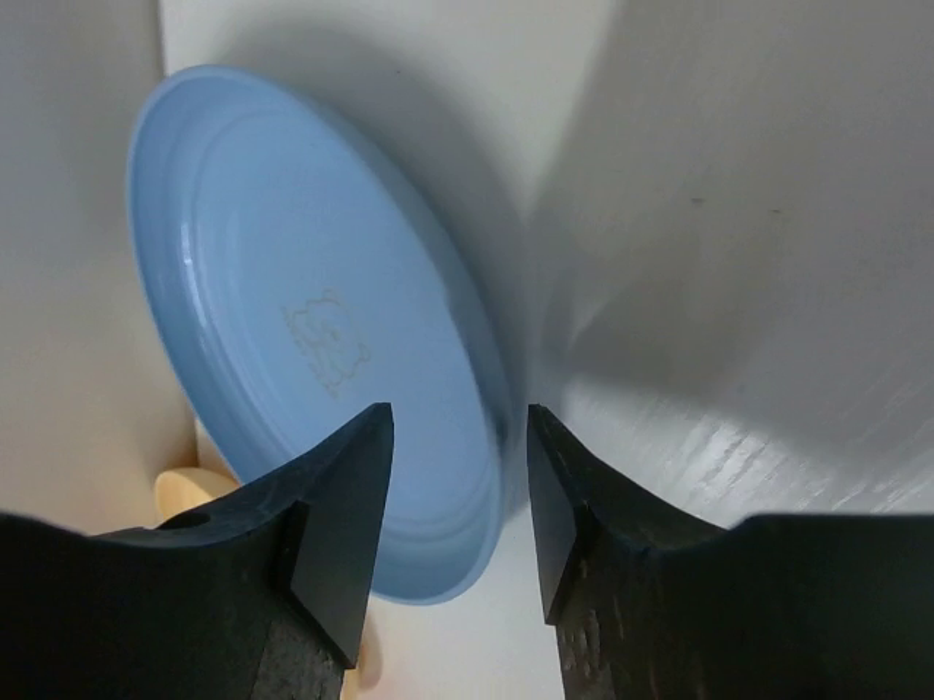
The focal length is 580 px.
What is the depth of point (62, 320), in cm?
27.0
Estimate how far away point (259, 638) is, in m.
0.065
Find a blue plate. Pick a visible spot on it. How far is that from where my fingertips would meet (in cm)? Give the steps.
Where the fingertips would meet: pixel (457, 419), depth ≈ 14.9 cm
Blue plate: pixel (313, 295), depth ≈ 21.4 cm
Forward = object depth - fingertip depth = 21.4 - 14.9 = 6.5 cm
Right of the fingertips ≈ -5.7 cm
Down from the fingertips ≈ -3.8 cm
Distance = sqrt(forward^2 + right^2 + down^2) = sqrt(6.5^2 + (-5.7)^2 + (-3.8)^2) = 9.4 cm
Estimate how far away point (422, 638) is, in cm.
28.8
